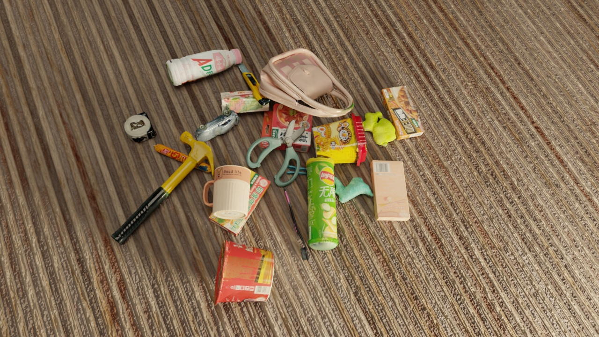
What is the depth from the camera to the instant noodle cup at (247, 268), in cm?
92.1
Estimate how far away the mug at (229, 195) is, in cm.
98.5
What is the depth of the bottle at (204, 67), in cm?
114.8
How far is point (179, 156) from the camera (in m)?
1.048
